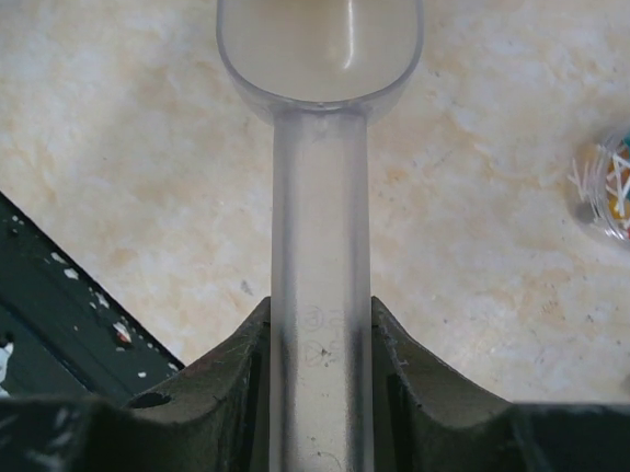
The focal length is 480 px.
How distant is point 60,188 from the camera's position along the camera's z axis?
0.374 metres

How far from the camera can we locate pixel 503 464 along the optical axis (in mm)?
37

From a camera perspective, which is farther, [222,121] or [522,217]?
[222,121]

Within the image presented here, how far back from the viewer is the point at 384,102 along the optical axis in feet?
0.419

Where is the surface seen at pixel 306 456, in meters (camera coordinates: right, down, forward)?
(-0.002, 0.046, 0.098)

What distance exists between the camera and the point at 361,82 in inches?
4.91

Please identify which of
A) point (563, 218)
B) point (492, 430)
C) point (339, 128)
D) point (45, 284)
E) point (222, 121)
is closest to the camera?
point (492, 430)

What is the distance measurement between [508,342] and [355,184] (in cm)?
24.3

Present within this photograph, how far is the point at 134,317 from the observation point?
0.368 m

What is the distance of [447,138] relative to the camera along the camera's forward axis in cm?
31.3

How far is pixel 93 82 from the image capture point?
0.362 metres

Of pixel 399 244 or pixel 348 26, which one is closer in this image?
pixel 348 26

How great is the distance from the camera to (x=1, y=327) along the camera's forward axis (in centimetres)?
38.4

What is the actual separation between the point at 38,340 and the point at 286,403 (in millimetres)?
351

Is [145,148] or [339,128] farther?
[145,148]

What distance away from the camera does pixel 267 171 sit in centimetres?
33.9

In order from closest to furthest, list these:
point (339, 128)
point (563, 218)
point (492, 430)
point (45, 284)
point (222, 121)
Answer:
point (492, 430) < point (339, 128) < point (563, 218) < point (222, 121) < point (45, 284)

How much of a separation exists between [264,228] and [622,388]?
0.870 ft

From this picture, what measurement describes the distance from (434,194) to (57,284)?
0.967ft

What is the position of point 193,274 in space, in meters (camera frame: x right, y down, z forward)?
(-0.090, 0.028, 0.356)

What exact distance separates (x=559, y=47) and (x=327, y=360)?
0.937ft

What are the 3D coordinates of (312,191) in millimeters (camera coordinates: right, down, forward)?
(0, -11, 119)

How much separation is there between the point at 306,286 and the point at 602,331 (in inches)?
10.71
